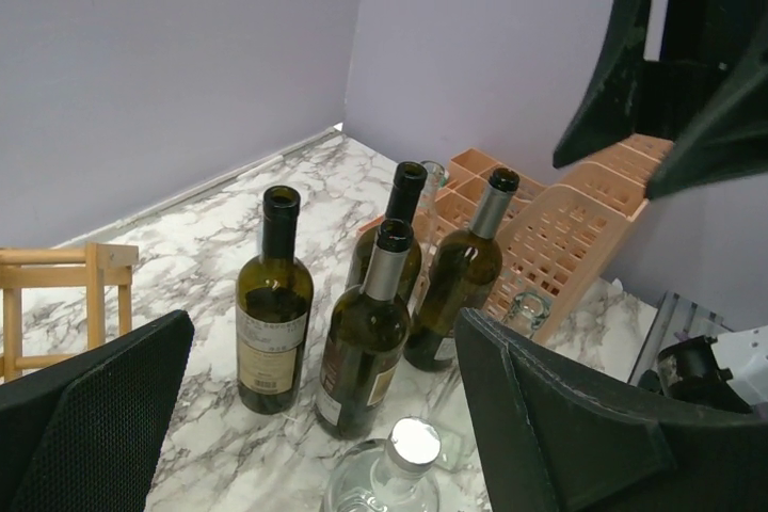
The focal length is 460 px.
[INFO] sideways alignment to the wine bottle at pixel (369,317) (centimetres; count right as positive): +3.0
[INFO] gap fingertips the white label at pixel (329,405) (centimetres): 36.8
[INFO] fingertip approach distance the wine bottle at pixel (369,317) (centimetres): 13.9
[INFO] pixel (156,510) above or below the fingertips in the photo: below
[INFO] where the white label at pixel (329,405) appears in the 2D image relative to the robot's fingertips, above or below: below
